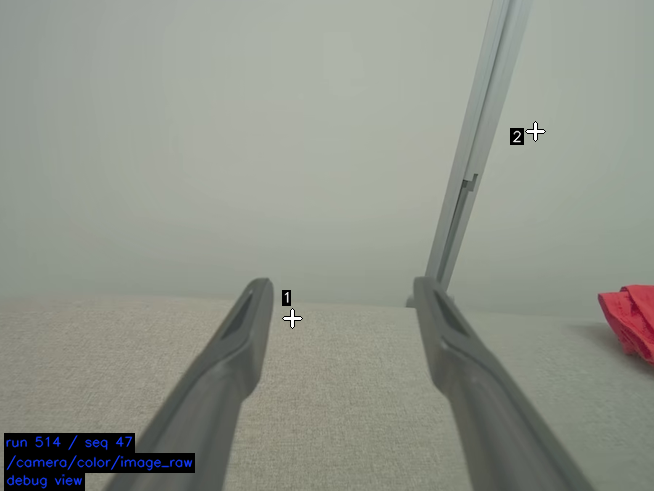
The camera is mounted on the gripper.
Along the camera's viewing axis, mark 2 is 64.9 centimetres out.
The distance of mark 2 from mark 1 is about 58.0 centimetres.
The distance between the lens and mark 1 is 40.4 centimetres.
